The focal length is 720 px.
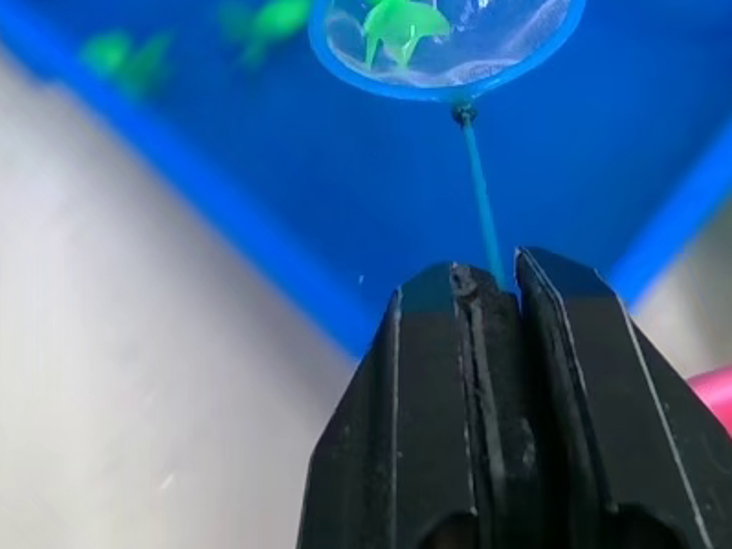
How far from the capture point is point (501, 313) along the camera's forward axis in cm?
7.6

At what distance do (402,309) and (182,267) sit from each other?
20.8 centimetres

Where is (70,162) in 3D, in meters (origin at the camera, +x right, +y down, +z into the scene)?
(-0.117, -0.045, 0.298)

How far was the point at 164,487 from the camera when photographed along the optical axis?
241mm

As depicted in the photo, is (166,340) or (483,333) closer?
(483,333)

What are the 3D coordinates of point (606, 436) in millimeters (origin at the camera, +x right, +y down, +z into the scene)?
(20, 13, 58)

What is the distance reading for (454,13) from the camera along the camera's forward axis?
18.3 cm

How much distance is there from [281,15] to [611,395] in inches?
9.56

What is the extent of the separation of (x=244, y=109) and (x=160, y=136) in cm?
6.6

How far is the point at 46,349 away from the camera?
0.269 m

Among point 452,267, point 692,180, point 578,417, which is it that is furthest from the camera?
point 692,180

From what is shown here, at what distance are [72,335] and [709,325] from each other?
21.6 cm

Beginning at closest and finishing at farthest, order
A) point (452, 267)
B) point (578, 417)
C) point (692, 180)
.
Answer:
1. point (578, 417)
2. point (452, 267)
3. point (692, 180)

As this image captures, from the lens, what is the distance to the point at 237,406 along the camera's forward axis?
9.69 inches

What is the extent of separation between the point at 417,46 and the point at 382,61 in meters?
0.019

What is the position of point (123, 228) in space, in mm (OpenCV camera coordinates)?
(-90, -18, 281)

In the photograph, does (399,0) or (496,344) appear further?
(399,0)

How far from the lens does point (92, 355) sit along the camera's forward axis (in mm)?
265

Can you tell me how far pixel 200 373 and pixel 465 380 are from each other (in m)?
0.200

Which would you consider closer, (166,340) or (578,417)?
(578,417)

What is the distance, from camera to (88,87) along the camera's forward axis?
0.707ft

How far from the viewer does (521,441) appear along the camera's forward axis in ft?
0.206

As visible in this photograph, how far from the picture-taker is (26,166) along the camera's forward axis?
302 millimetres
